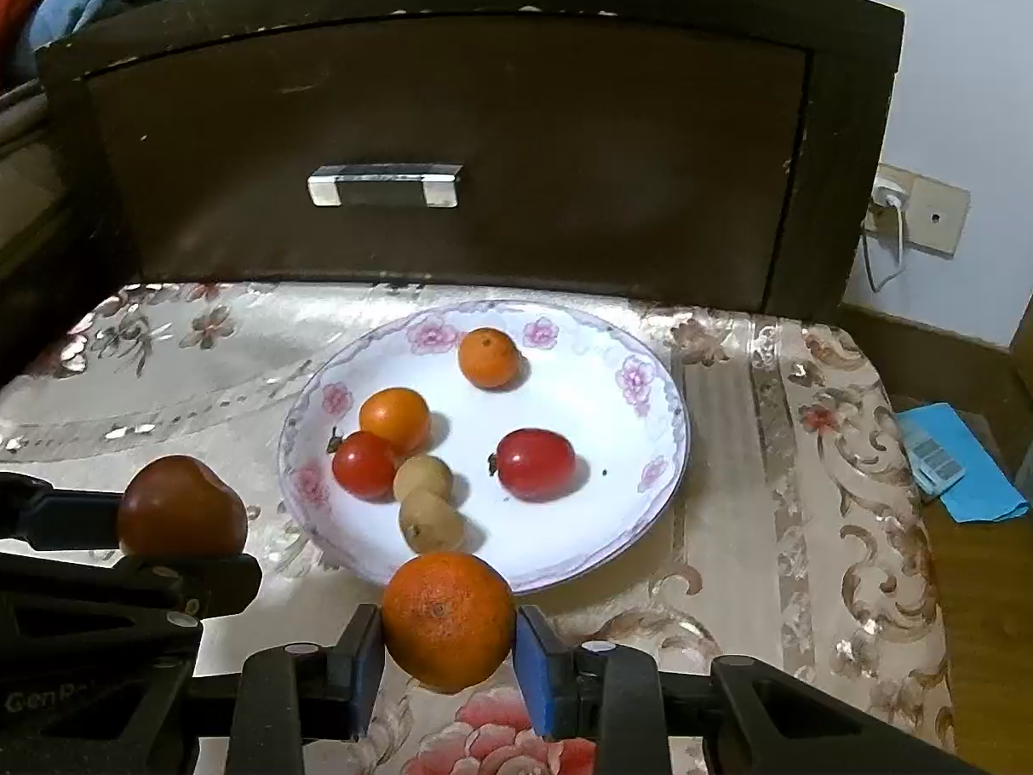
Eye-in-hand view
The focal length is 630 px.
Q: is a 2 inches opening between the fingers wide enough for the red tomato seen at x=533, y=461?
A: yes
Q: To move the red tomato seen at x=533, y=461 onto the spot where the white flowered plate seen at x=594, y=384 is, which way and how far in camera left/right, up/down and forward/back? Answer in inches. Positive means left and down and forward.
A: -1.5, -1.5, 1.9
